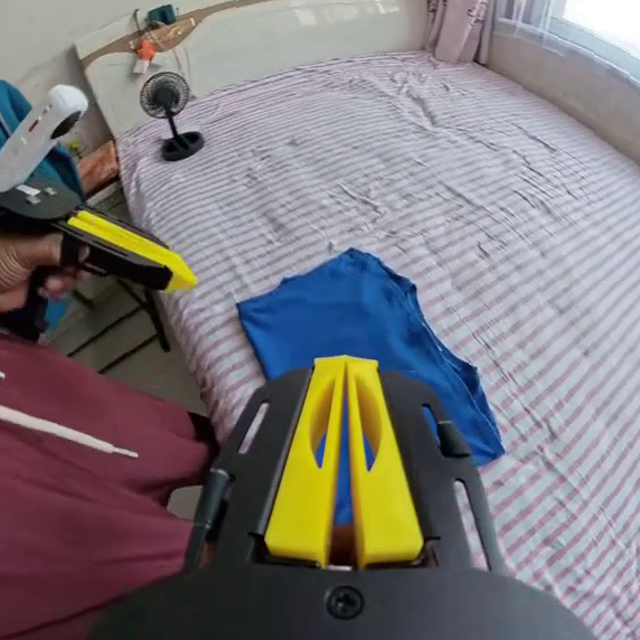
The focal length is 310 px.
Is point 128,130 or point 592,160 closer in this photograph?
point 592,160

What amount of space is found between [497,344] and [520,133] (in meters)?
1.519

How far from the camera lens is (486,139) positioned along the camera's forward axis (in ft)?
4.700

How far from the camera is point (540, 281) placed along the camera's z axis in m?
0.961

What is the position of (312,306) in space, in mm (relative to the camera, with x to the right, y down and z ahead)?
(-22, -43, 949)

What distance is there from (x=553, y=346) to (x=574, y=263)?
1.454 feet

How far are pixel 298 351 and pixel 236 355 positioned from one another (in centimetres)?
18.4

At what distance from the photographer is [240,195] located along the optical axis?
1.285m

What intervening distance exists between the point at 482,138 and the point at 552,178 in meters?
0.430

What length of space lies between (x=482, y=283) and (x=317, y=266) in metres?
0.560

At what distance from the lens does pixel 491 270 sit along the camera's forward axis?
0.995 m

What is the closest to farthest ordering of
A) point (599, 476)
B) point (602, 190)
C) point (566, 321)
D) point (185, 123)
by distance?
point (599, 476) < point (566, 321) < point (602, 190) < point (185, 123)

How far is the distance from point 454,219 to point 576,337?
2.047 feet

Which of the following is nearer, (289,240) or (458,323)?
(458,323)

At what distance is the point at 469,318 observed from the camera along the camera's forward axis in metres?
0.907

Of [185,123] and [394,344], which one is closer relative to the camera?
[394,344]

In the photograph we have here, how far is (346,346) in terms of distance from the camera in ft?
2.777

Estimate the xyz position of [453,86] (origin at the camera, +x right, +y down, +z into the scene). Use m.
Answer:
(0.906, -1.704, 1.805)

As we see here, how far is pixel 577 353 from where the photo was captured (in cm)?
81.5

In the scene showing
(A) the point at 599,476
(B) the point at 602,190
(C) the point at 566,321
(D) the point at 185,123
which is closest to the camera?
(A) the point at 599,476

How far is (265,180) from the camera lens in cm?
132.0

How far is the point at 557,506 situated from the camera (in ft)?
1.924

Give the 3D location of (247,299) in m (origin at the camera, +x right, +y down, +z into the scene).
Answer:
(-0.225, -0.068, 0.976)
